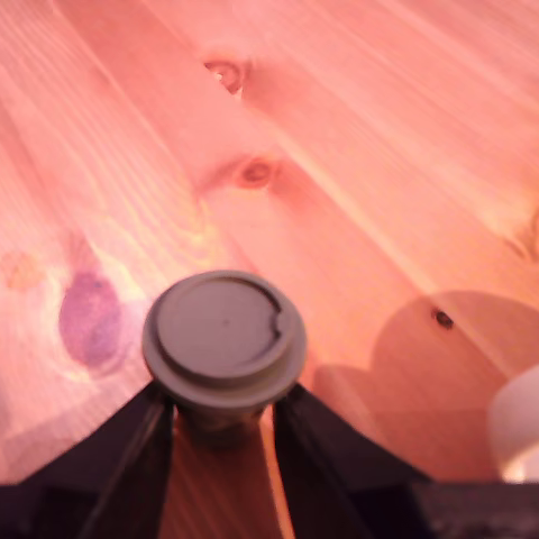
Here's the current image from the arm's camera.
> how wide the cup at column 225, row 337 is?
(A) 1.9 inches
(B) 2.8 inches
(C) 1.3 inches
(C) 1.3 inches
